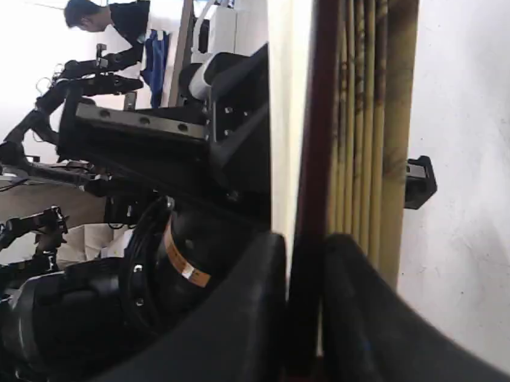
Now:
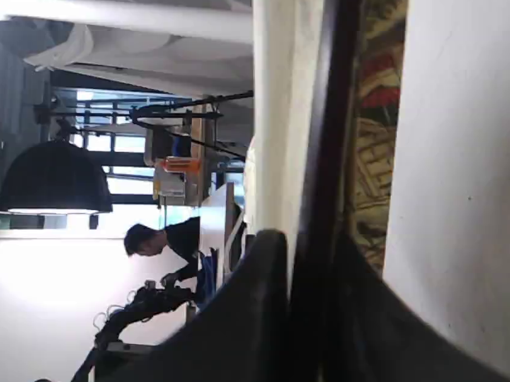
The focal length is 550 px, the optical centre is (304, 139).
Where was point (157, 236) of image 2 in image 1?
[100, 12]
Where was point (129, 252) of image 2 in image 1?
[69, 24]
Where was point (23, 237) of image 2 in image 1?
out of view
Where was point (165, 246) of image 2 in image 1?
[109, 25]
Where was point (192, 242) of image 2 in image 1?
[139, 26]
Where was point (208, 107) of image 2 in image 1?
out of view
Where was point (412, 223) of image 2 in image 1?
[471, 3]
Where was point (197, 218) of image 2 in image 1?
[146, 1]
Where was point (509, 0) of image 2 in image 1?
out of view
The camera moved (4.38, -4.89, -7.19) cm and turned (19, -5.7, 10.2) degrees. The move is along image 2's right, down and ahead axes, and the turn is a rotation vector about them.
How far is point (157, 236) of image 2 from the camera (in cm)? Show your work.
Same point in image 1: (100, 12)
Lens distortion: small
Without the rotation = (100, 12) rotated by (-19, 5.7, -10.2) degrees = (160, 229)
Parallax in y = 229 - 236 = -7 px, too small to triangulate
Estimated depth ≈ 371.8 cm
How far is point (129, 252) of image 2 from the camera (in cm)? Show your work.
Same point in image 1: (69, 24)
Lens distortion: small
Without the rotation = (69, 24) rotated by (-19, 5.7, -10.2) degrees = (132, 245)
Parallax in y = 245 - 252 = -7 px, too small to triangulate
Estimated depth ≈ 368.0 cm
